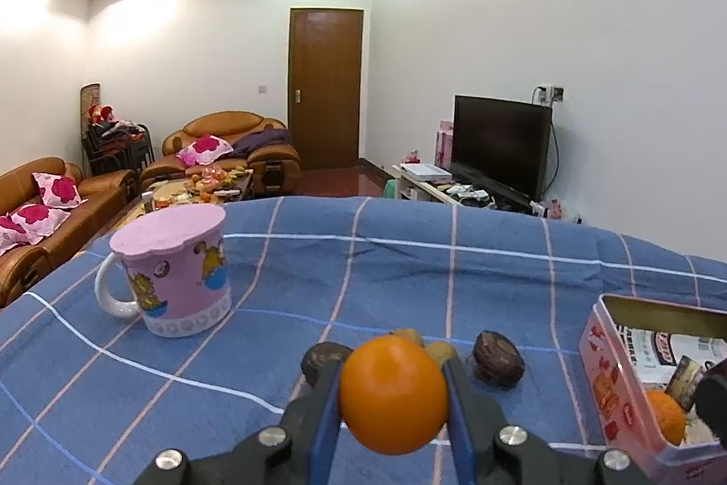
where is the blue checked cloth at (426, 266) relative to the pink mug at (172, 255) in camera left/right, up/down, forward/back terms? (in mm) Positive means right and down and forward. (+183, +5, +93)
To get to the pink mug, must the orange at (391, 385) move right or left in the picture? left
Is the blue checked cloth at (426, 266) farther from the camera or closer to it than the orange at (391, 385)? farther
In the robot's view, is the orange at (391, 385) wider than 20 mm? Yes.
For moving the orange at (391, 385) to the pink mug, state the direction in the image: up or down. up
